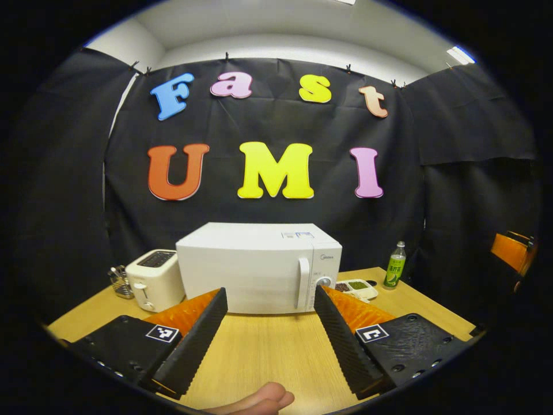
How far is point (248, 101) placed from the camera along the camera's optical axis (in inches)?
30.09

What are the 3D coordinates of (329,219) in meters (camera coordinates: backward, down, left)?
(-0.828, 0.062, -0.248)

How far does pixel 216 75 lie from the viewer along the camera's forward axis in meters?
0.73

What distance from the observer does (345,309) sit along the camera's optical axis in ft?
0.29

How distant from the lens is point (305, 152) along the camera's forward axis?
817mm

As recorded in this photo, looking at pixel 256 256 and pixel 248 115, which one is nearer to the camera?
pixel 256 256

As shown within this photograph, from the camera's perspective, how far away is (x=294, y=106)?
2.611 feet

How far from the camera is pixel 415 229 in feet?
2.97

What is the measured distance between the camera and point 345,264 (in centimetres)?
85.4

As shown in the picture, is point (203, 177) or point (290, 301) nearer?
point (290, 301)

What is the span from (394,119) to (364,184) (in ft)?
1.97

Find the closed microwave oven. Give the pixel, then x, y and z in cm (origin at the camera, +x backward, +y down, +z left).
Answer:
(258,268), at (-41.2, 16.3, 4.1)

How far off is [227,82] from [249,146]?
1.533ft

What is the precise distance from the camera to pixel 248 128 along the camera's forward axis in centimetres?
77.9

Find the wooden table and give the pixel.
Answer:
[264,351]

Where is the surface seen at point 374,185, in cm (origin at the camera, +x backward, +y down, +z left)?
(-84.5, -13.1, -50.4)

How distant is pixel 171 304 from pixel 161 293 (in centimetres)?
5.6

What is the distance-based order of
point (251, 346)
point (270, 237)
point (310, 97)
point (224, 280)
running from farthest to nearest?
point (310, 97)
point (270, 237)
point (224, 280)
point (251, 346)

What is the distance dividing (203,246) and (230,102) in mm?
777
